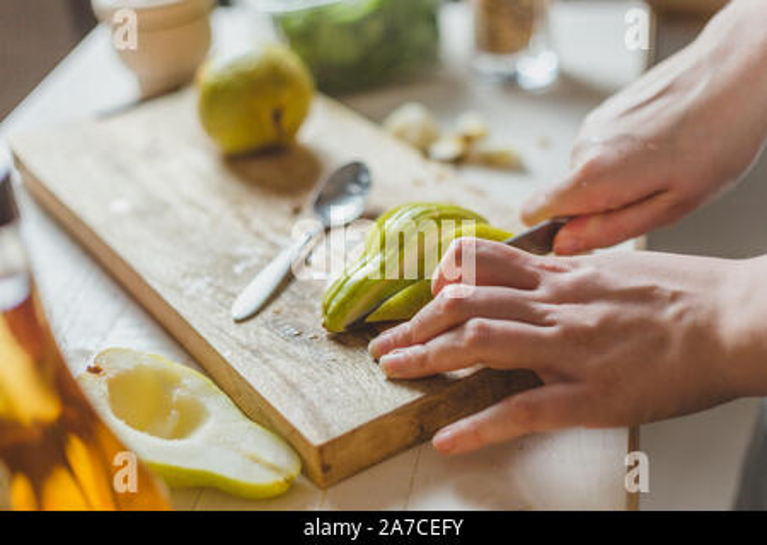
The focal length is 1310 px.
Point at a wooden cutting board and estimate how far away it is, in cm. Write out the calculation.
Pixel: (227, 239)
Edges: (58, 126), (457, 418)
Apparent size = √((457 − 58)² + (418 − 126)²) = 494 px
Physical size ≈ 24.4 cm
Depth = focal length × physical size ÷ apparent size = 1310 × 24.4 ÷ 494 = 64.7 cm
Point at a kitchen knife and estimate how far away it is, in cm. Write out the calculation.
Pixel: (539, 237)
Edges: (515, 247), (568, 220)
Apparent size = √((568 − 515)² + (247 − 220)²) = 59 px
Physical size ≈ 2.7 cm
Depth = focal length × physical size ÷ apparent size = 1310 × 2.7 ÷ 59 = 59.9 cm
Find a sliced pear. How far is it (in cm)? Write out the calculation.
Pixel: (186, 426)
Edges: (87, 368), (288, 486)
Apparent size = √((288 − 87)² + (486 − 368)²) = 233 px
Physical size ≈ 9.4 cm
Depth = focal length × physical size ÷ apparent size = 1310 × 9.4 ÷ 233 = 52.8 cm
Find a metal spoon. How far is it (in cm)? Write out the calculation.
Pixel: (328, 213)
Edges: (234, 319), (367, 167)
Apparent size = √((367 − 234)² + (319 − 167)²) = 202 px
Physical size ≈ 10.2 cm
Depth = focal length × physical size ÷ apparent size = 1310 × 10.2 ÷ 202 = 66.1 cm
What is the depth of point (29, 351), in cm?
45.6
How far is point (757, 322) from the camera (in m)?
0.50
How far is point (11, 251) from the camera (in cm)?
43.5
